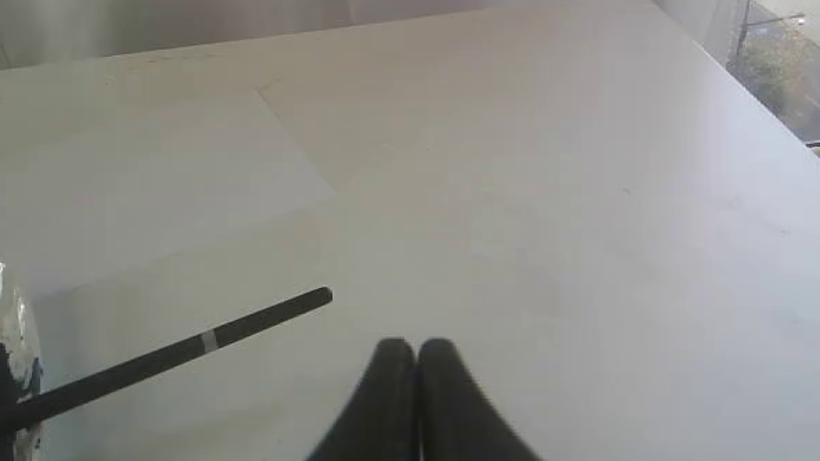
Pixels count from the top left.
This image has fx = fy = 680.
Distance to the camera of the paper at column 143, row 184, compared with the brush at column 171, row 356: farther.
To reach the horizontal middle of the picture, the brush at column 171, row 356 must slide right.
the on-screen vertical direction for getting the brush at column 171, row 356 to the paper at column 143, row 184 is up
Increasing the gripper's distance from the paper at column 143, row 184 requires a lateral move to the right.
